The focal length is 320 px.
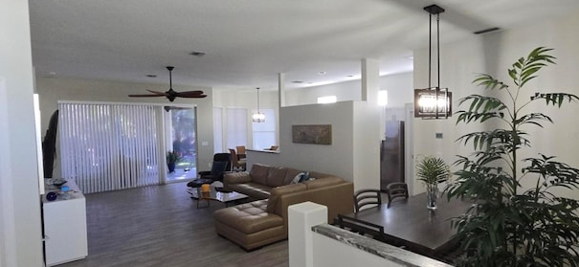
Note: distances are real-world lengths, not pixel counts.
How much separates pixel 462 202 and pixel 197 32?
3545 millimetres

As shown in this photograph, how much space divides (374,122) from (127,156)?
6.14 metres

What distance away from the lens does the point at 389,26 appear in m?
3.67

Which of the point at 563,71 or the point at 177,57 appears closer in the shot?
the point at 563,71

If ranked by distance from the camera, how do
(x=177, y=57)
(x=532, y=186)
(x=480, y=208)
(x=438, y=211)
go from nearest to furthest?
(x=480, y=208)
(x=438, y=211)
(x=532, y=186)
(x=177, y=57)

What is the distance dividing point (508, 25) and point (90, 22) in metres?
4.62

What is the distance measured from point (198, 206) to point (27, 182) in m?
4.08

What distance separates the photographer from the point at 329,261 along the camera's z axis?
7.25 feet

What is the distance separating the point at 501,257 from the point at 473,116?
2.49 feet

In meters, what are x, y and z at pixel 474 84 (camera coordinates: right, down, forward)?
(2.47, -0.65, 4.32)

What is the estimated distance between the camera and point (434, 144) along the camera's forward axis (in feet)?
15.9

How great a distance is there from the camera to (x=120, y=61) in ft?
17.9

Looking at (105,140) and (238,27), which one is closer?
(238,27)

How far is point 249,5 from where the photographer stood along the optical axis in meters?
2.97

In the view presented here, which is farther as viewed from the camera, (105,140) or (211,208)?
(105,140)

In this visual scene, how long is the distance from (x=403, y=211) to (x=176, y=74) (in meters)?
5.47

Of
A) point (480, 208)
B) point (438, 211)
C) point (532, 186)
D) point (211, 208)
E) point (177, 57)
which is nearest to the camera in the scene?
point (480, 208)

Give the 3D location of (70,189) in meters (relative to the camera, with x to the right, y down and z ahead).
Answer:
(-3.00, 0.77, 4.43)

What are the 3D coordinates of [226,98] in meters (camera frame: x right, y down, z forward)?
(-2.02, -1.13, 10.36)

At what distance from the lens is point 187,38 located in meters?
4.08

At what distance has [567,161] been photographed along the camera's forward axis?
11.6 ft

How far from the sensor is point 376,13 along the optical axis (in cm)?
323

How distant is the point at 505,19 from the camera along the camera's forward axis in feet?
11.6
